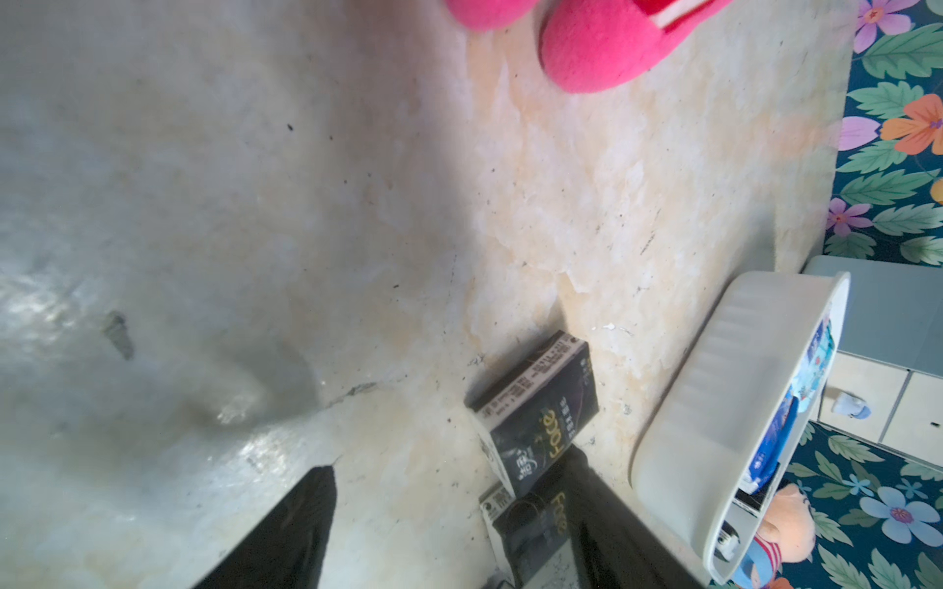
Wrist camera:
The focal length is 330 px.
The side of the gripper that the box at <538, 406> is on is the right.
In this image, the depth of the box at <538, 406> is roughly 141mm.
